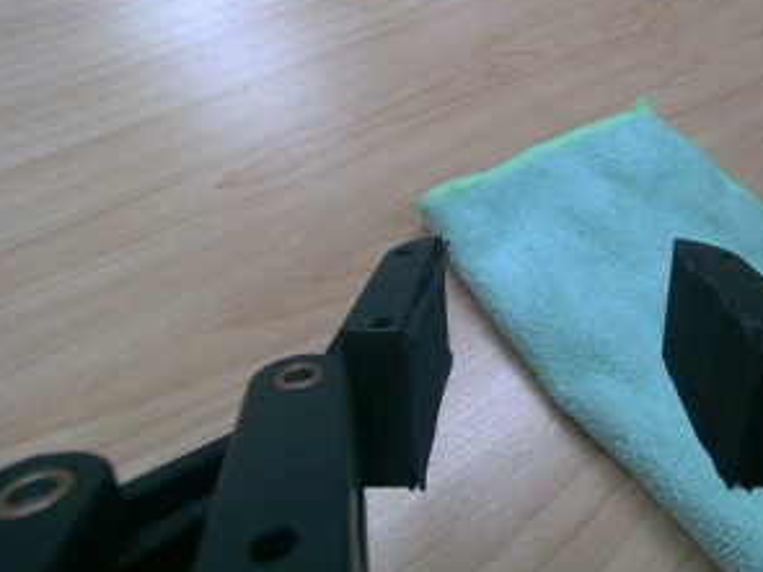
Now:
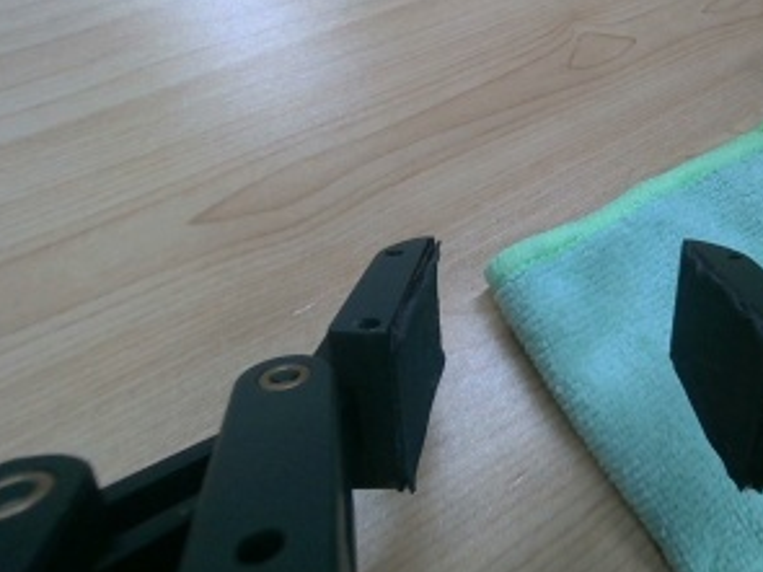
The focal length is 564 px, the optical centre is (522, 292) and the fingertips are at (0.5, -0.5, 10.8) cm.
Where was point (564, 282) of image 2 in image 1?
[472, 210]
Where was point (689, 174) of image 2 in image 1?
[569, 140]
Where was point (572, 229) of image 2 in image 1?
[480, 176]
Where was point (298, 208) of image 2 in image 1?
[290, 176]
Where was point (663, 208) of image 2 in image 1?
[545, 161]
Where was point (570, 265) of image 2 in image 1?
[476, 199]
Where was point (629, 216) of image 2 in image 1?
[521, 167]
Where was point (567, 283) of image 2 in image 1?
[475, 211]
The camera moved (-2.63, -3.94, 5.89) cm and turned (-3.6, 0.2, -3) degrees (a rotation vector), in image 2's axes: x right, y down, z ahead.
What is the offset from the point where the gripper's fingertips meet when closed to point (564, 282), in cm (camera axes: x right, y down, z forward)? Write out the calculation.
In image 1: (472, 210)
Lens distortion: small
With the camera's turn undone = (472, 210) rotated by (3.6, -0.2, 3) degrees = (475, 171)
Parallax in y = 171 − 282 = -111 px
Pixels from centre = 171 − 292 = -121 px
Depth = (focal length × move down − pixels from centre × move ahead) ÷ parallax = (564 × (-3.94) − (-121) × 5.89) ÷ (-111) = (-2222.16 − (-712.69)) ÷ (-111) = -1509.47 ÷ (-111) = 13.6 cm
Right of the camera = (x − centre x) × depth ÷ focal length = (564 − 522) × 13.6 ÷ 564 = 1.0 cm
Down from the camera = (y − centre y) × depth ÷ focal length = (282 − 292) × 13.6 ÷ 564 = -0.2 cm
From the fingertips = (right, down, depth) − fingertips = (1.0, -0.2, 13.6) − (0.5, -0.5, 10.8) = (0.5, 0.3, 2.8) cm
Between the fingers? no
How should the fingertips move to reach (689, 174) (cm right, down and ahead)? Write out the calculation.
In image 1: (569, 140)
Lens distortion: small
With the camera's turn undone = (569, 140) rotated by (3.6, -0.2, 3) degrees = (577, 104)
Parallax in x = 577 − 689 = -112 px
Pixels from centre = 577 − 522 = 55 px
Depth = (focal length × move right − pixels from centre × move ahead) ÷ parallax = (564 × (-2.63) − 55 × 5.89) ÷ (-112) = (-1483.32 − 323.95) ÷ (-112) = -1807.27 ÷ (-112) = 16.1 cm
Right of the camera = (x − centre x) × depth ÷ focal length = (689 − 522) × 16.1 ÷ 564 = 4.8 cm
Down from the camera = (y − centre y) × depth ÷ focal length = (174 − 292) × 16.1 ÷ 564 = -3.4 cm
From the fingertips = (right, down, depth) − fingertips = (4.8, -3.4, 16.1) − (0.5, -0.5, 10.8) = (4.3, -2.9, 5.3) cm
Between the fingers? no
